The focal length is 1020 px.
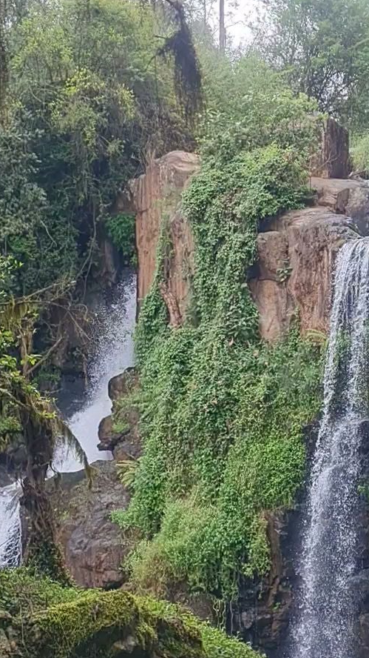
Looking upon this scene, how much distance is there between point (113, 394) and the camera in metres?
20.6

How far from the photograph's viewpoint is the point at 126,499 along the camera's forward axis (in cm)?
1847

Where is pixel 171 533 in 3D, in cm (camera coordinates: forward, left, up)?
(1651, 23, -333)

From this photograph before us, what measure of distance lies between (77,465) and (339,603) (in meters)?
6.93

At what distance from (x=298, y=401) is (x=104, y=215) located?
8.45 meters

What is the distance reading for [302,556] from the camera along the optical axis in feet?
50.2

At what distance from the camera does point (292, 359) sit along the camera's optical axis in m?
17.0

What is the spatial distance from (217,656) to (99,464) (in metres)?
10.5

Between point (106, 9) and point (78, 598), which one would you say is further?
point (106, 9)

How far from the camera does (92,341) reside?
2206 cm

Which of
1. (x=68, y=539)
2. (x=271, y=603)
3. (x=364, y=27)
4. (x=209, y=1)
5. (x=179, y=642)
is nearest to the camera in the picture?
(x=179, y=642)

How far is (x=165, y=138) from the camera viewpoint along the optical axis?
23.8 m

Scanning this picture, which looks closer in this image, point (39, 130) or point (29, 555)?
point (29, 555)

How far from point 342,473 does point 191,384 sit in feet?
13.0

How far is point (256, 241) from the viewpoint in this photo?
1822cm

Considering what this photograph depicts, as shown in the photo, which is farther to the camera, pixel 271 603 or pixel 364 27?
pixel 364 27

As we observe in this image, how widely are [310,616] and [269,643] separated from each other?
2.54ft

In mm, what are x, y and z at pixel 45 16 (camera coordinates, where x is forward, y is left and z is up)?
(22911, 2896, 6511)

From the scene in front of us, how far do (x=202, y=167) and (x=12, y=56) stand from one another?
548cm

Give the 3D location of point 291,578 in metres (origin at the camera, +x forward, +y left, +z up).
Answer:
(15.19, -1.62, -3.78)

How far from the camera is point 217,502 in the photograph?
16499 millimetres

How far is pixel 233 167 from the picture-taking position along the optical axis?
19.5 metres

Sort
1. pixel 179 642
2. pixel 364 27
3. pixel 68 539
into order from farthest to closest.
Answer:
pixel 364 27 > pixel 68 539 > pixel 179 642
